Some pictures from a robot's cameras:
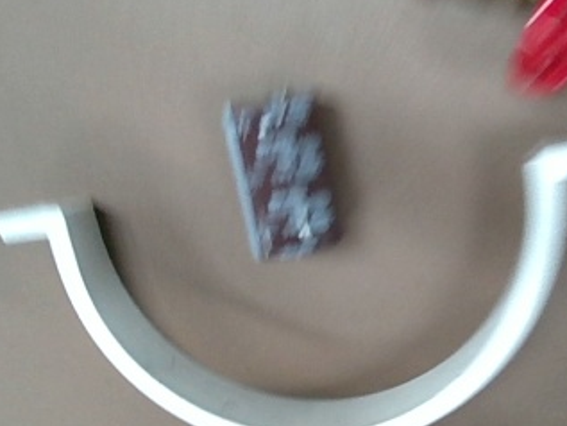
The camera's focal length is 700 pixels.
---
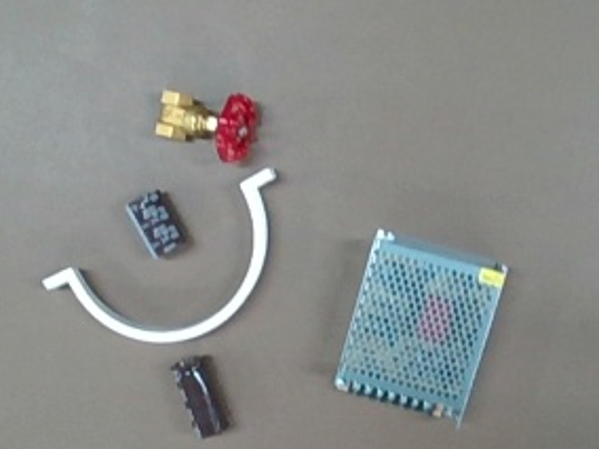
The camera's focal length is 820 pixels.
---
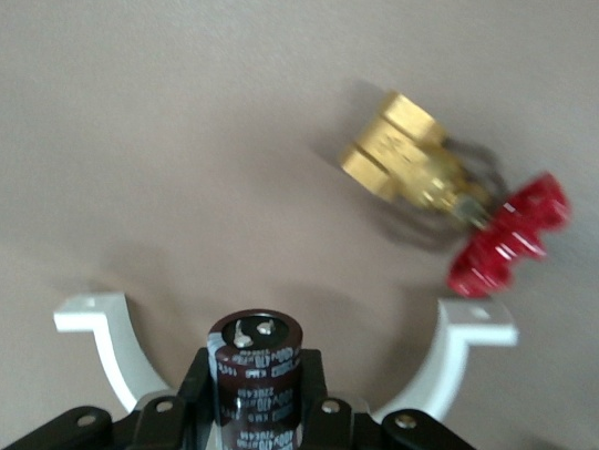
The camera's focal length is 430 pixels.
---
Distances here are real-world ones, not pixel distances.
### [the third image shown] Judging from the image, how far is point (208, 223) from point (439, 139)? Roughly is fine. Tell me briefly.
It's about 0.10 m.

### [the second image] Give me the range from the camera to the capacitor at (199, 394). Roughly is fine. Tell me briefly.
Maybe 0.64 m.

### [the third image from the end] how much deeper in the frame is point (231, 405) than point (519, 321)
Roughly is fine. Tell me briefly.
Roughly 0.04 m.

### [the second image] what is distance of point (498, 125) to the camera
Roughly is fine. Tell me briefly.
Point (498, 125) sits about 0.64 m away.

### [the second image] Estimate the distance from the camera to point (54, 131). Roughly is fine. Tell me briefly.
Close to 0.66 m.

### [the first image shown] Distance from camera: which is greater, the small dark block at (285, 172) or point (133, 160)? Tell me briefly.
Point (133, 160) is further away.

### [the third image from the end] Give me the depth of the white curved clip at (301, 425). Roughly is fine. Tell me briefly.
Maybe 0.23 m.

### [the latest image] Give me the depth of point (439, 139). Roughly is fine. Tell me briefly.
Close to 0.16 m.

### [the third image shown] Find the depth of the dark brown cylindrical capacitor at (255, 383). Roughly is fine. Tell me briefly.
0.12 m or so.

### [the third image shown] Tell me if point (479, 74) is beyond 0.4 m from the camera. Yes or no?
no

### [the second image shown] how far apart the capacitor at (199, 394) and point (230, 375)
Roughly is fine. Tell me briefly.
My estimate is 0.03 m.

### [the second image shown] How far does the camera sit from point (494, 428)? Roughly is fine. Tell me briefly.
About 0.64 m from the camera.

